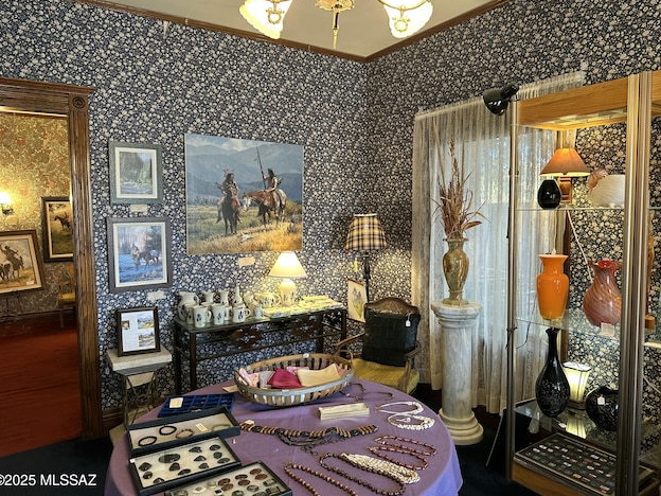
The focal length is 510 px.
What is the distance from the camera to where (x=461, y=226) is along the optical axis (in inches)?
143

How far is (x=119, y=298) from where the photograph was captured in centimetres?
399

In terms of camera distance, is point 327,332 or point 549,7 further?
point 327,332

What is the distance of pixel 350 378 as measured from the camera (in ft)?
8.22

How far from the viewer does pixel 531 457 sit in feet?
10.2

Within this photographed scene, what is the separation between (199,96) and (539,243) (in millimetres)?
2911

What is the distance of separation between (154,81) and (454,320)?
2959 millimetres

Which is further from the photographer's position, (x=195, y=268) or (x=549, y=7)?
(x=195, y=268)

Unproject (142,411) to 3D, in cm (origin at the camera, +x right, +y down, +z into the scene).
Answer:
(-147, 128, 398)

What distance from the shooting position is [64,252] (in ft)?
25.3

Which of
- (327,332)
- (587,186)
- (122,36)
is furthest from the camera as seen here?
(327,332)

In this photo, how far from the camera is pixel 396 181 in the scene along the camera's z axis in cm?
486

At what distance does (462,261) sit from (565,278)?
797 mm

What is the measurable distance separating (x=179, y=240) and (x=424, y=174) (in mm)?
2177

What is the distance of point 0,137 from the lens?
7.18m

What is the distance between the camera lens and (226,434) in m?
2.06

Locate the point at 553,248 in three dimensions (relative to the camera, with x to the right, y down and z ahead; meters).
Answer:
(1.49, 0.00, 3.39)

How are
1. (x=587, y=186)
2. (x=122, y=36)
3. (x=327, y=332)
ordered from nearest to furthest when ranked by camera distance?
(x=587, y=186), (x=122, y=36), (x=327, y=332)

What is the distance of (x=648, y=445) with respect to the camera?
299 cm

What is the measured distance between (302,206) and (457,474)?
10.5 ft

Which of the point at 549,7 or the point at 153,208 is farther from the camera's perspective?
the point at 153,208

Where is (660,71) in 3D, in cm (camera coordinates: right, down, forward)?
(157, -84, 242)

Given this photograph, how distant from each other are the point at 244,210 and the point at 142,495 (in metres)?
3.12
